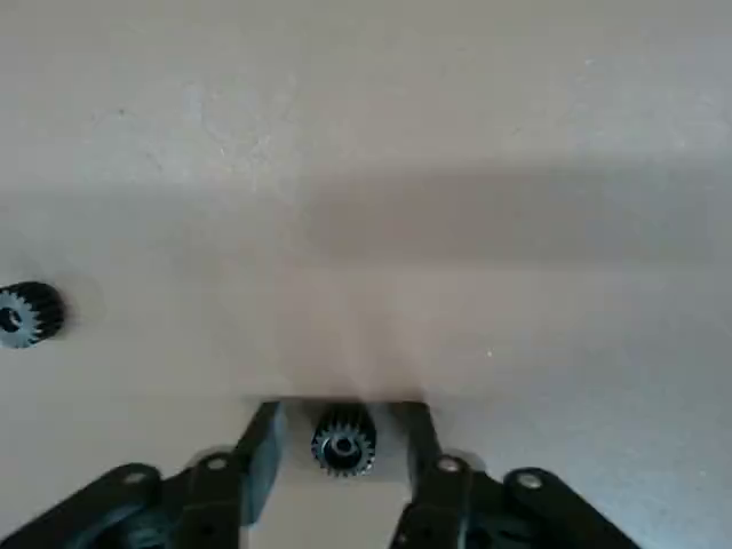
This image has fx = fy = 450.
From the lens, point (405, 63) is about 13.1 cm away.
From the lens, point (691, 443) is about 15.0 cm away.
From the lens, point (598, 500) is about 15.8 cm away.
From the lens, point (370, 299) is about 14.8 cm away.
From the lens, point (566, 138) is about 13.2 cm away.
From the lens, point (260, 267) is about 14.9 cm away.
